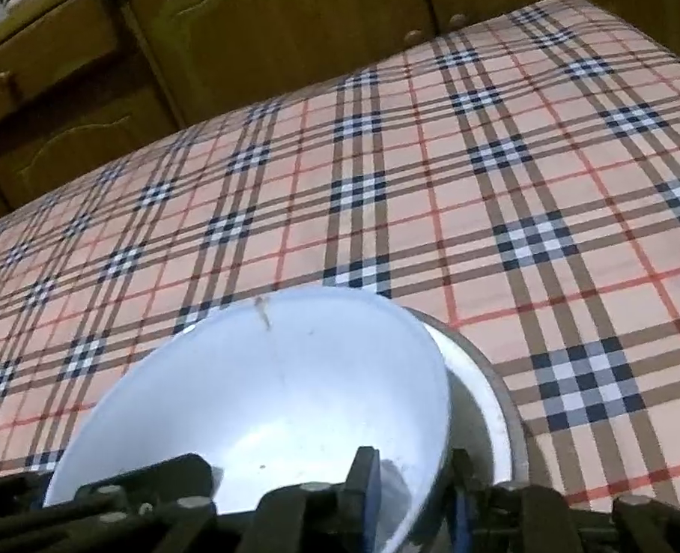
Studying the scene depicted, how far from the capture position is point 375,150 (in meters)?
0.422

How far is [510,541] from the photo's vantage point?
0.086 metres

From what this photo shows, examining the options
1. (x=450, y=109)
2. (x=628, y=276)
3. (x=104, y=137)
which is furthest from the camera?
(x=104, y=137)

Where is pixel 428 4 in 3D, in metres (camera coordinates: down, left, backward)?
(-0.343, -0.102, -0.636)

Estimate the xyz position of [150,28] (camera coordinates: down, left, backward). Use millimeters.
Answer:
(-337, 261, -676)

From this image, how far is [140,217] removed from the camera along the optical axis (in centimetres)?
47.9

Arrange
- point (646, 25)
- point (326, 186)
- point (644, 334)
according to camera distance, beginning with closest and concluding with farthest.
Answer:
point (644, 334) → point (326, 186) → point (646, 25)

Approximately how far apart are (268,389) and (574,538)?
0.125 meters

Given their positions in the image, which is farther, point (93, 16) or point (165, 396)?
point (93, 16)

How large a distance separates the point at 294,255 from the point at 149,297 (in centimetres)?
11.1

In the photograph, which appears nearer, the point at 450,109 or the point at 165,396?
the point at 165,396

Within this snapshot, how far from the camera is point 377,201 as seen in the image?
0.366 meters

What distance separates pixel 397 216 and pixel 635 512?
28.2 cm

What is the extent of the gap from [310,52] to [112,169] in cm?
28.7

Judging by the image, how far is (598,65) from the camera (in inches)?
16.20

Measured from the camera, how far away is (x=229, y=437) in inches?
7.10

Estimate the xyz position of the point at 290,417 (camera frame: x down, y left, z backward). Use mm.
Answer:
(46, 17, -178)

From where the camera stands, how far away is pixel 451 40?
0.562 meters

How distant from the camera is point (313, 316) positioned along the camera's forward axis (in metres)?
0.170

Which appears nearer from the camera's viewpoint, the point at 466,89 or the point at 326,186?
the point at 326,186

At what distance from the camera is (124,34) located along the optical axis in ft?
2.235

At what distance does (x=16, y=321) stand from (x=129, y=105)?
1.405ft

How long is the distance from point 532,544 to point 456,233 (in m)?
0.252
